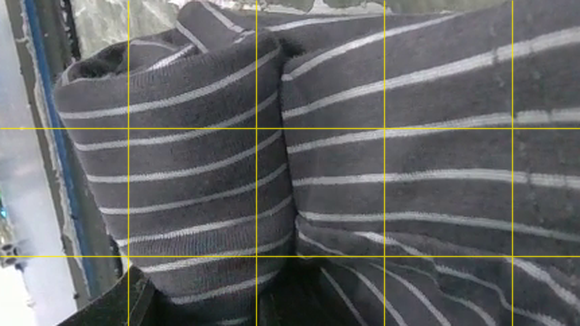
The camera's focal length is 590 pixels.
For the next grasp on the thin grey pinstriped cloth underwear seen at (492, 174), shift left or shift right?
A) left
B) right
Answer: B
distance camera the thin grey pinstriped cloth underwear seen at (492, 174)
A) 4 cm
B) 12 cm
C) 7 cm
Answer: C
